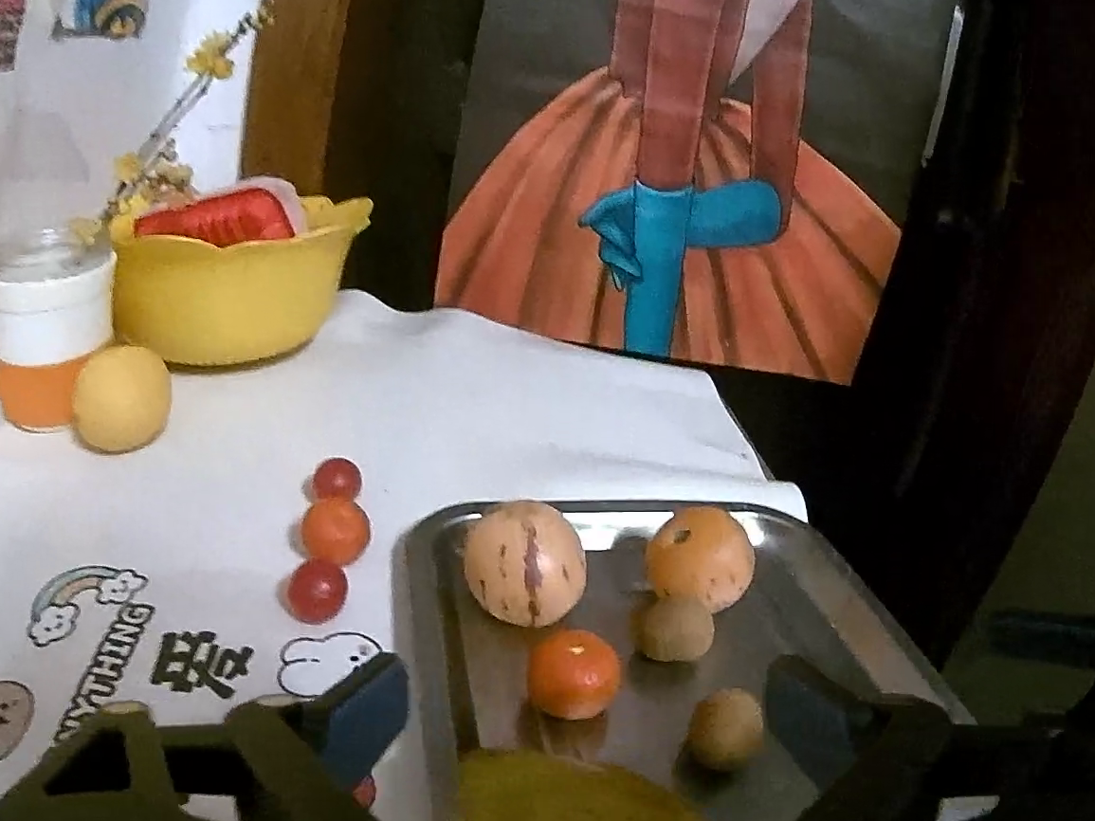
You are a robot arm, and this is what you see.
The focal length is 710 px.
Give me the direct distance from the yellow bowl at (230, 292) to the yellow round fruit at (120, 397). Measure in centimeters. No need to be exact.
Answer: Around 10 centimeters.
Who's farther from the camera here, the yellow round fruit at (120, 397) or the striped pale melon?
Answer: The yellow round fruit.
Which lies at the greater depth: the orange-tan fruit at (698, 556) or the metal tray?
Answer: The metal tray.
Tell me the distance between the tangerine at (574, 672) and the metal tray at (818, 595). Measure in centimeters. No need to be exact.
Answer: Around 15 centimeters.
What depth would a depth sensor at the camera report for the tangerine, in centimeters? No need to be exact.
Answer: Around 23 centimeters.
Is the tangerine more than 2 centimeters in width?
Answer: Yes.
